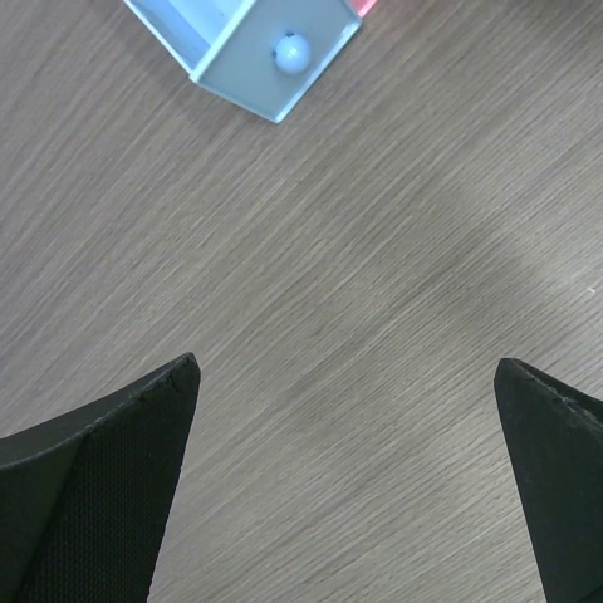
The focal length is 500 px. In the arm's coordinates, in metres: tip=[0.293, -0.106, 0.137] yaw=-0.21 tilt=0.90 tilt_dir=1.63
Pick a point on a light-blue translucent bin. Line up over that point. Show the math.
Light-blue translucent bin: pixel (229, 47)
Spot straight below the gripper: (426, 334)
Gap right in the picture ≈ -0.074 m
Gap up in the picture ≈ 0.130 m
Picture right, in the arm's axes = (cos(yaw), sin(yaw)) = (cos(-0.21), sin(-0.21)) = (0.978, -0.208)
Picture up, in the arm's axes = (-sin(yaw), cos(yaw)) = (0.208, 0.978)
Move = gap right × picture right + gap up × picture up = -0.074 × (0.978, -0.208) + 0.130 × (0.208, 0.978) = (-0.045, 0.143) m
Goal = tip + move = (0.293, -0.106) + (-0.045, 0.143) = (0.248, 0.037) m
Distance to move = √((-0.045)² + 0.143²) = 0.150 m
Lined up to begin with (within 0.02 m)? 0.150 ≥ 0.02, so no
